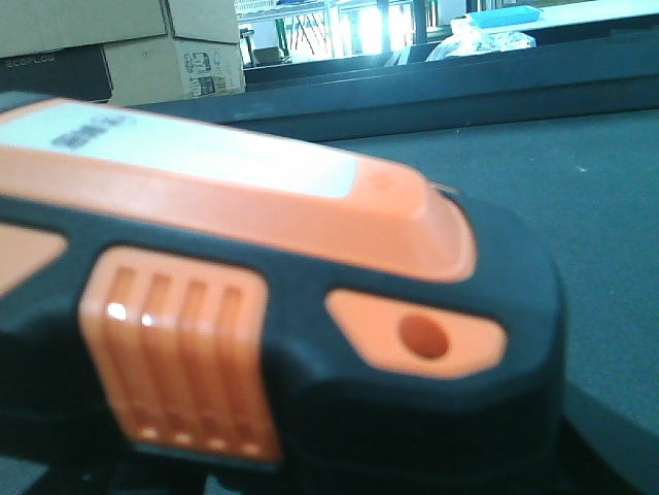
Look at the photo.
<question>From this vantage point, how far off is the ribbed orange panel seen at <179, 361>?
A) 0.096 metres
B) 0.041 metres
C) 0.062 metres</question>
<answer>C</answer>
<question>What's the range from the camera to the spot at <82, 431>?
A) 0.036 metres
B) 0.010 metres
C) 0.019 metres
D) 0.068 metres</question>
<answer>D</answer>
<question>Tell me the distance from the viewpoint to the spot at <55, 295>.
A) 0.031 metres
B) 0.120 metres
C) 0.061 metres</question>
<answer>C</answer>
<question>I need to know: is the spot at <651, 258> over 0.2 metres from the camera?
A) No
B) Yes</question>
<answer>B</answer>
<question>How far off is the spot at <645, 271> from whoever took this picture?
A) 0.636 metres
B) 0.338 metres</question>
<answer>B</answer>
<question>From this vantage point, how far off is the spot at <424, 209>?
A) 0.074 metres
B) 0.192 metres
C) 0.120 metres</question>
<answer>A</answer>
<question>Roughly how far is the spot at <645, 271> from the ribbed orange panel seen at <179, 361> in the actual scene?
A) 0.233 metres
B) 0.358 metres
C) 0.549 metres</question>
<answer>B</answer>
